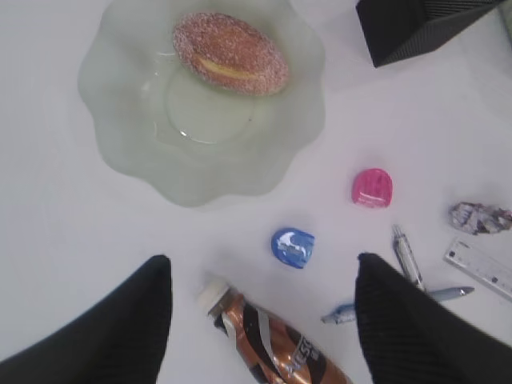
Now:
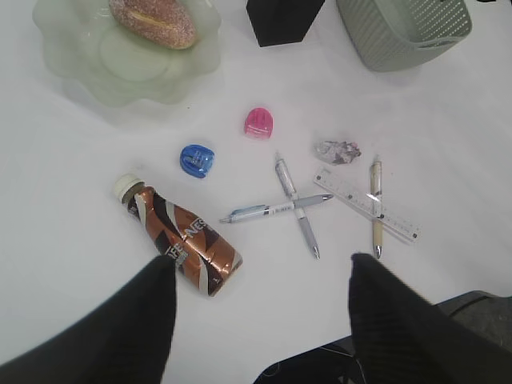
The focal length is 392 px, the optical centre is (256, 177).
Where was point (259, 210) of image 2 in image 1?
hidden
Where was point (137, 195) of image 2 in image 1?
[224, 314]
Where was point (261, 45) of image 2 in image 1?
[376, 64]
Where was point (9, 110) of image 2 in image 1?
[72, 198]
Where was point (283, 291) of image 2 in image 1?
out of view
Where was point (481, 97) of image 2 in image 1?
out of view
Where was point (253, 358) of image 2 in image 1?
out of view
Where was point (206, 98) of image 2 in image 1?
[301, 154]
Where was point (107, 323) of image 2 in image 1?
on the gripper
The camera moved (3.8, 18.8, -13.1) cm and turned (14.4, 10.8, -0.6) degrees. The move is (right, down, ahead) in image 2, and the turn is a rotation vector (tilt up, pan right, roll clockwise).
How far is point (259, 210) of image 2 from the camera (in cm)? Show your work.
Same point in image 1: hidden, so can't triangulate
Depth ≈ 49.2 cm
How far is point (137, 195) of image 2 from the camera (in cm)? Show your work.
Same point in image 1: (224, 314)
Lens distortion: small
Without the rotation = (224, 314) rotated by (-14.4, -10.8, 0.6) degrees = (135, 446)
Parallax in y = 446 - 195 = 251 px
Pixels from centre = 446 - 177 = 269 px
Depth = (focal length × move down - pixels from centre × move ahead) / parallax = (392 × 18.8 - 269 × (-13.1)) / 251 = (7369.6 - (-3523.9)) / 251 = 10893.5 / 251 = 43.4 cm
